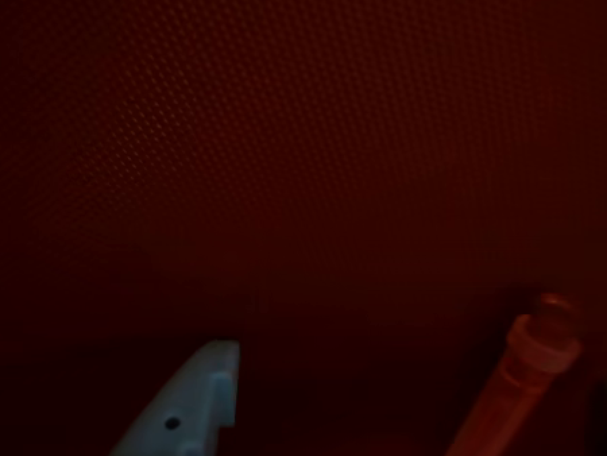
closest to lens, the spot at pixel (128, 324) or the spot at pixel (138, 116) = the spot at pixel (138, 116)
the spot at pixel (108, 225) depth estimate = 120 millimeters
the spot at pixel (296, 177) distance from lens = 115 millimeters
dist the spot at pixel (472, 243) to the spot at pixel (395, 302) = 17 millimeters
